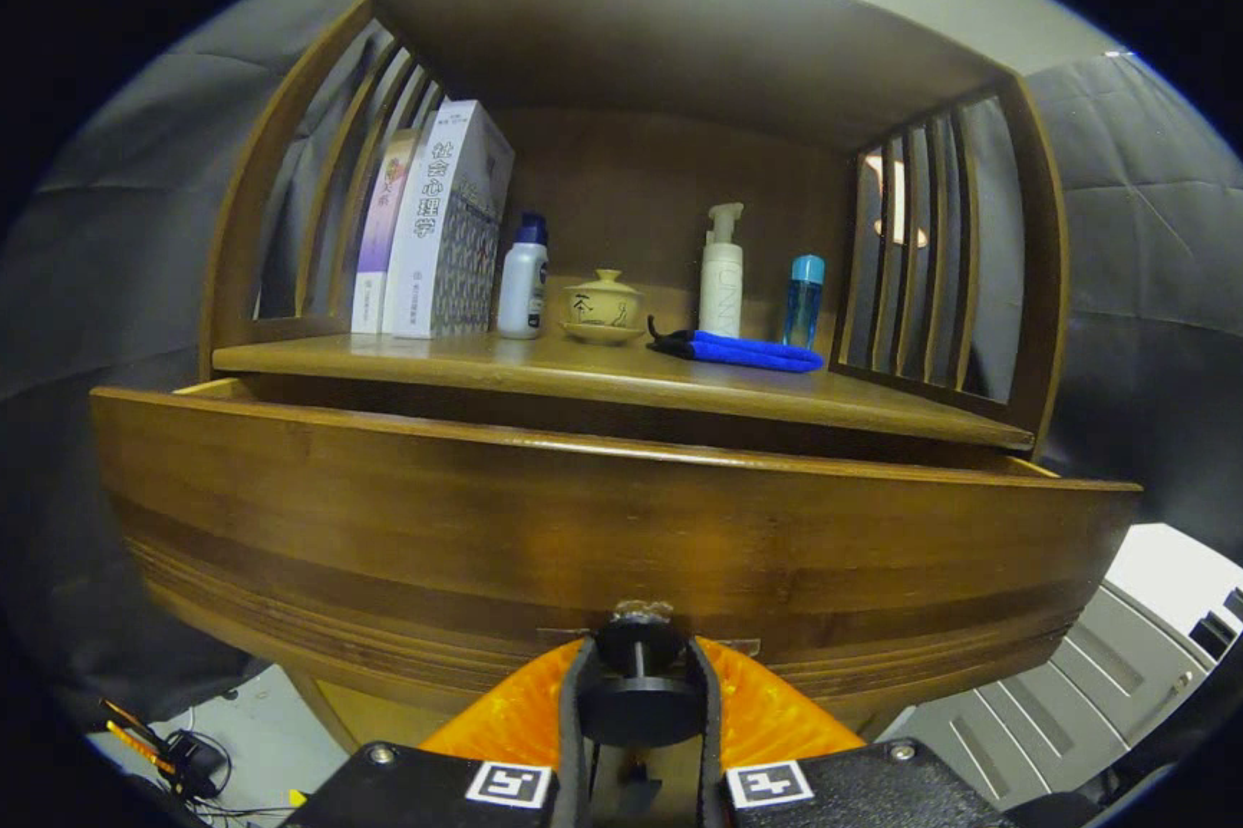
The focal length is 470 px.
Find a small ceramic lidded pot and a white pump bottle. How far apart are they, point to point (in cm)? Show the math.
Small ceramic lidded pot: pixel (603, 306), depth ~ 41.3 cm
White pump bottle: pixel (721, 276), depth ~ 44.5 cm
Offset in the image plane ~ 12.7 cm
Depth offset = 44.5 - 41.3 = 3.2 cm
Distance = sqrt(offset in the image plane**2 + depth offset**2) = sqrt(12.7**2 + 3.2**2) = 13.1 cm
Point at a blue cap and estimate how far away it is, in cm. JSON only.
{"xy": [533, 230], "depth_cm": 38.2}
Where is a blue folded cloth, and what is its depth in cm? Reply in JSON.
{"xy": [749, 350], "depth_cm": 39.5}
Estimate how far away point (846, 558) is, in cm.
14.4
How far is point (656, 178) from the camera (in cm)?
48.3
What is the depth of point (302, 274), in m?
0.272
